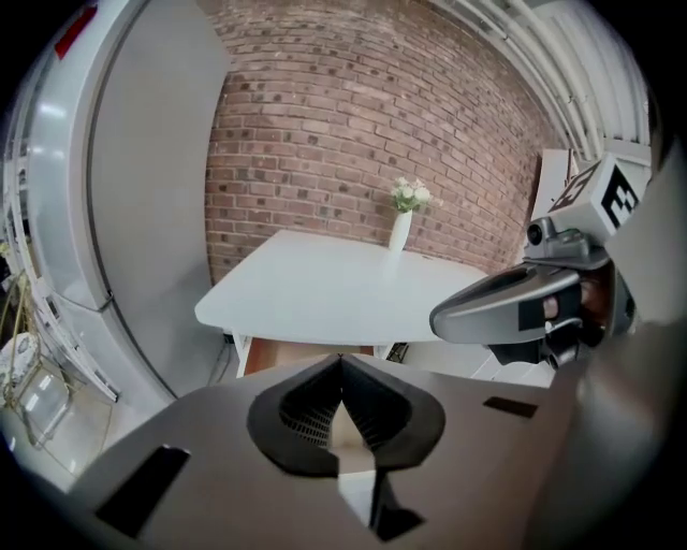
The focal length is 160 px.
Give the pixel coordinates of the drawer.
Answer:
[306,355]

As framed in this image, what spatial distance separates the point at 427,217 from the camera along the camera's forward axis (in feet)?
2.573

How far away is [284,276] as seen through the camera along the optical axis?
33.6 centimetres

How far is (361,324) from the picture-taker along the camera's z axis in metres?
0.247

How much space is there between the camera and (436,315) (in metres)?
0.111

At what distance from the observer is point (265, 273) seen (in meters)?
0.329

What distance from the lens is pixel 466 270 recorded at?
0.813 m

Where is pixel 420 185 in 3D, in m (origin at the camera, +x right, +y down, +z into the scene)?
(0.339, -0.383, 0.602)

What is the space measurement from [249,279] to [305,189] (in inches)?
20.65

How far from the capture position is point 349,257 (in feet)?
1.760

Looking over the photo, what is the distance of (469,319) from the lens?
0.088 meters

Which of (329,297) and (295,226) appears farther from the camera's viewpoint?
(295,226)

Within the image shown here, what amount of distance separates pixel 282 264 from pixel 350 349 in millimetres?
294

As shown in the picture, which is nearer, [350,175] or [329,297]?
[329,297]

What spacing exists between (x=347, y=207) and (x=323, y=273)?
17.72 inches

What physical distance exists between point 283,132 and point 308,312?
0.735 meters

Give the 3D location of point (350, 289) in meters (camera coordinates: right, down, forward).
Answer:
(0.020, 0.032, 0.344)
